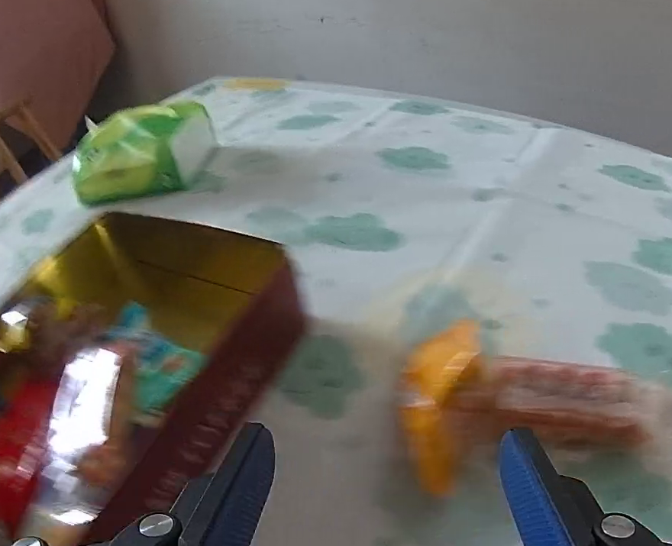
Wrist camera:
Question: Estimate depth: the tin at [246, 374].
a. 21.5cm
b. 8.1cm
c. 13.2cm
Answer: a

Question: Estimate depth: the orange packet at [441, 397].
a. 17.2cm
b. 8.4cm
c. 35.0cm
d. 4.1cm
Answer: a

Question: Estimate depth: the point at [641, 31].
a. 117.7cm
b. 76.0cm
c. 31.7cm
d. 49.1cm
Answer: b

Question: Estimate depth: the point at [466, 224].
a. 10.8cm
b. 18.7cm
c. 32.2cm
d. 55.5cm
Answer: c

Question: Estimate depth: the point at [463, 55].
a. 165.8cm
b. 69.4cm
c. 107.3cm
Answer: c

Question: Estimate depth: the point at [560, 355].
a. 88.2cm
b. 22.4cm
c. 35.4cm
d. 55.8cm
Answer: b

